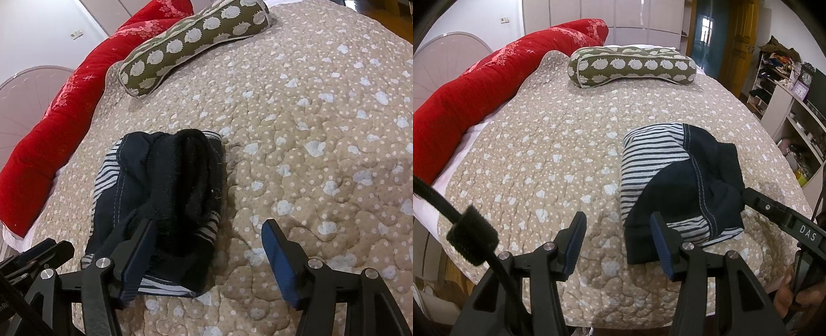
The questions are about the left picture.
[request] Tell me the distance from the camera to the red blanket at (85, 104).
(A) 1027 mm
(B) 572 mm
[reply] (B) 572 mm
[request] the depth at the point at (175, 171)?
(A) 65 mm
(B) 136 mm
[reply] (B) 136 mm
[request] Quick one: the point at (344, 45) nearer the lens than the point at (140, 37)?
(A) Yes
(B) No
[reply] (A) Yes
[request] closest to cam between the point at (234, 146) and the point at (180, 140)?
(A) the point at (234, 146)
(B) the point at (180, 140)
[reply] (B) the point at (180, 140)
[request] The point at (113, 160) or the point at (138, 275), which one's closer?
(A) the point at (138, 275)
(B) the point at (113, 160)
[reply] (A) the point at (138, 275)
